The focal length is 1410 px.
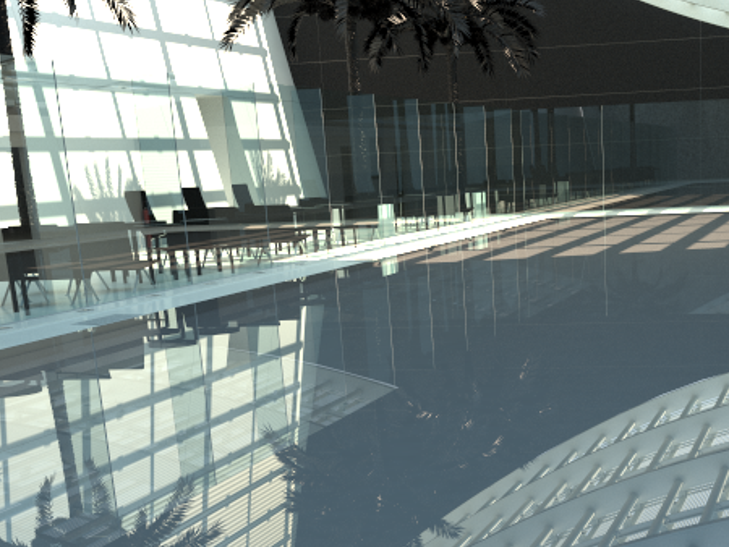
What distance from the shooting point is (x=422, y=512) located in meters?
6.13

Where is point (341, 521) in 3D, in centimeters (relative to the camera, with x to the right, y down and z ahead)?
(-11, 103, 606)

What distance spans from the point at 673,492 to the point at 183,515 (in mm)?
2188

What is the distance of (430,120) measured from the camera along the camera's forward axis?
3141 cm

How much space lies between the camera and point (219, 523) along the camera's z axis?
6.18 metres

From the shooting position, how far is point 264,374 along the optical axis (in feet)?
35.9

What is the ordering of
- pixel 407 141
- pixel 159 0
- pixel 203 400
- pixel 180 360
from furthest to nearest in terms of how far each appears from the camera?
1. pixel 159 0
2. pixel 407 141
3. pixel 180 360
4. pixel 203 400

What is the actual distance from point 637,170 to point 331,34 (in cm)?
956

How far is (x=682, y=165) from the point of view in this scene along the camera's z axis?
38.5 m

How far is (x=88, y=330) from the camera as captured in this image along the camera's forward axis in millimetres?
15007

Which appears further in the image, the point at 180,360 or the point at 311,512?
the point at 180,360

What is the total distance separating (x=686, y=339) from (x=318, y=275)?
10.1 m

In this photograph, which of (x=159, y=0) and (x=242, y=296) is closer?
(x=242, y=296)

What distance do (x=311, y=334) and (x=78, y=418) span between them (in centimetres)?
439

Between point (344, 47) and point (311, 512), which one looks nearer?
point (311, 512)

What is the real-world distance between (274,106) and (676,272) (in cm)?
759

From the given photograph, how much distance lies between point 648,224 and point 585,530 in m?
26.8

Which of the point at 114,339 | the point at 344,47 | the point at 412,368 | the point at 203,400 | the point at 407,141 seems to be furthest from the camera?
the point at 344,47

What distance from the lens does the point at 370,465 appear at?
724 cm

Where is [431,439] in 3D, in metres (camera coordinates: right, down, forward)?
(0.36, 0.88, 7.85)

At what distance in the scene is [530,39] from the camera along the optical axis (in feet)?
125

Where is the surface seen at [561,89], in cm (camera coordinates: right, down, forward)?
(538, -486, 4070)

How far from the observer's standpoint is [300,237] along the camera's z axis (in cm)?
2393
